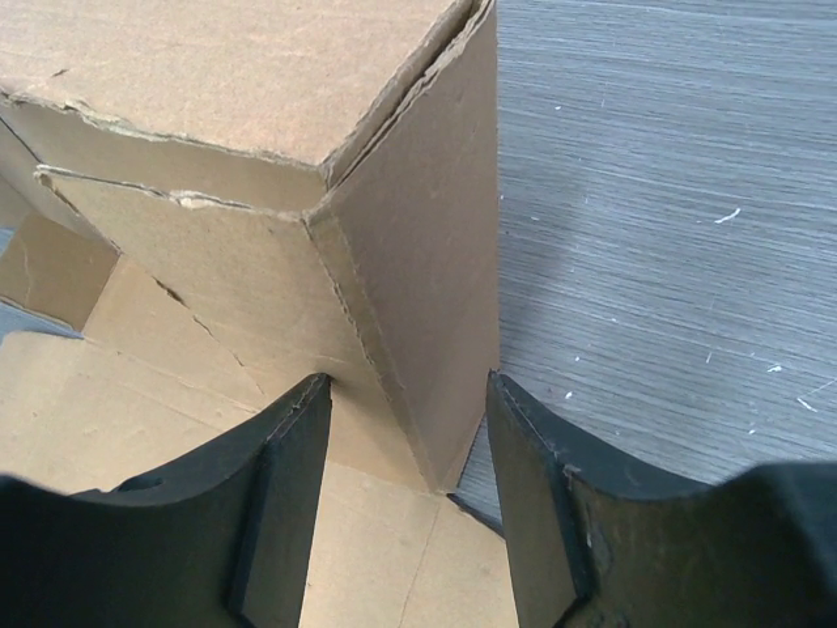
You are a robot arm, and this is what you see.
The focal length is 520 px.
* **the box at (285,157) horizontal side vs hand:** left
